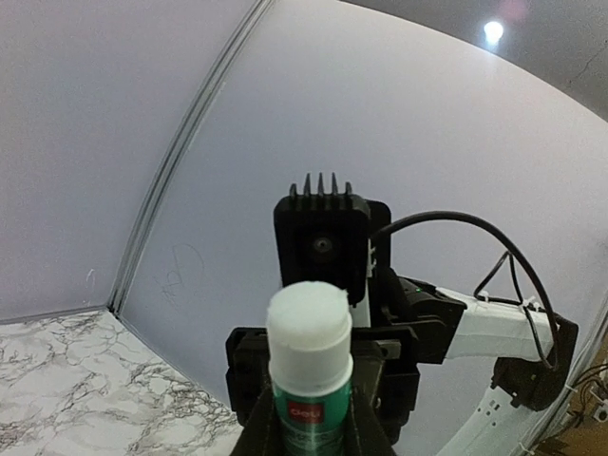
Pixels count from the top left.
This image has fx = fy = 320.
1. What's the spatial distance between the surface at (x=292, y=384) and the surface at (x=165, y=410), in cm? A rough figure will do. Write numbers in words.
Fifty-seven centimetres
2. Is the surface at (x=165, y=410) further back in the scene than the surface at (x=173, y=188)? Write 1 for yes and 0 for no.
0
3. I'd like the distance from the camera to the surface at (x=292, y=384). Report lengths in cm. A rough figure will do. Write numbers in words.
Six centimetres
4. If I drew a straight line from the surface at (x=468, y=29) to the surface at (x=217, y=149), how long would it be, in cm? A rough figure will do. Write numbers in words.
One hundred forty-four centimetres
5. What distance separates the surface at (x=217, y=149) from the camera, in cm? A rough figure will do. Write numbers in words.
Seventy centimetres
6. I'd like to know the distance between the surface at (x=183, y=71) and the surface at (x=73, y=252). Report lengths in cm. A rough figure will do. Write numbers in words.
Forty-six centimetres
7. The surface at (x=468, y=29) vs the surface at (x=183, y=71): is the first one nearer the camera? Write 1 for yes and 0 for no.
0
